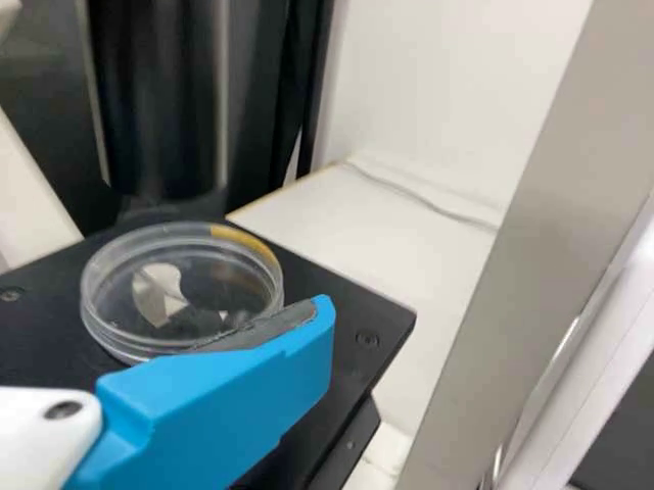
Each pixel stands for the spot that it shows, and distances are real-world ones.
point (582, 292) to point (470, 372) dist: 0.04 m
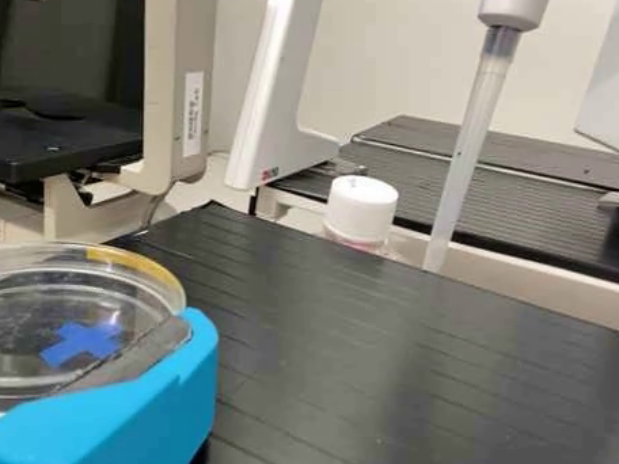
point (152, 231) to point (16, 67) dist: 0.69 m
